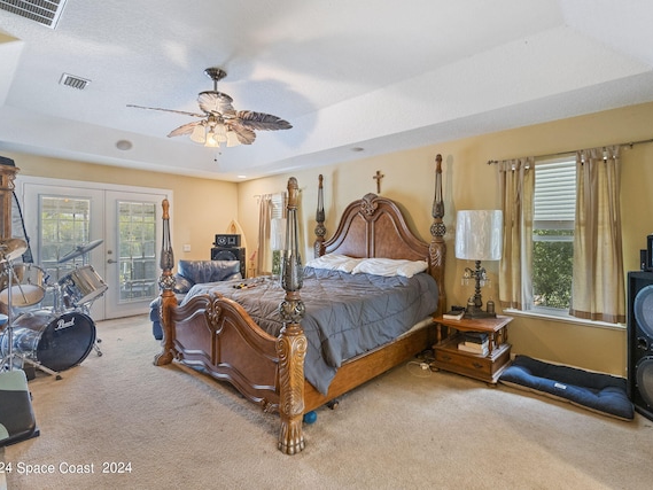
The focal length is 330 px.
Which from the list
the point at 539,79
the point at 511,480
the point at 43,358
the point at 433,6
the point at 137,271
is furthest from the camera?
the point at 137,271

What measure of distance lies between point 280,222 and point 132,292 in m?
2.74

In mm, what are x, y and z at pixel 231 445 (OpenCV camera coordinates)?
(-606, 1283, 2131)

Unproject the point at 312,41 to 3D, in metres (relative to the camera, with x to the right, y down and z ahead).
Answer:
(-0.11, -1.58, 2.58)

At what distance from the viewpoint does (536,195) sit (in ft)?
10.7

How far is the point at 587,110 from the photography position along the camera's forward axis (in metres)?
2.87

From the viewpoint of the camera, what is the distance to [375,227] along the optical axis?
440 cm

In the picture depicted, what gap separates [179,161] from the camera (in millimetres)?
5455

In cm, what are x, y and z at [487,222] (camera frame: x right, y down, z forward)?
(152, -22, 308)

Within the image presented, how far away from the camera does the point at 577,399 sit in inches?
97.0

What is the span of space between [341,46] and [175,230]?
4.66 m

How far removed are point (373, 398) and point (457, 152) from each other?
2.79m

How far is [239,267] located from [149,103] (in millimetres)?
2592

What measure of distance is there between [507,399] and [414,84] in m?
2.93

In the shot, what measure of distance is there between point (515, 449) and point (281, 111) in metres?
3.95

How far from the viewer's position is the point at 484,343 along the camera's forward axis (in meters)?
2.99

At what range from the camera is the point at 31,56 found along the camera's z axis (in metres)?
2.86

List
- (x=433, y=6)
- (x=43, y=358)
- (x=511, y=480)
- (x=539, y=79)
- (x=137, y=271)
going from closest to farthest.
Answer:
1. (x=511, y=480)
2. (x=433, y=6)
3. (x=539, y=79)
4. (x=43, y=358)
5. (x=137, y=271)

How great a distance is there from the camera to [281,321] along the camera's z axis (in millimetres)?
2354

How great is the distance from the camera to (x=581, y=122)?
297 centimetres

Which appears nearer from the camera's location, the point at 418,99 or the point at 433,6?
the point at 433,6

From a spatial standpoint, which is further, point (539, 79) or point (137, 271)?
point (137, 271)

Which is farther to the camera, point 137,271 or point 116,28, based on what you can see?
point 137,271
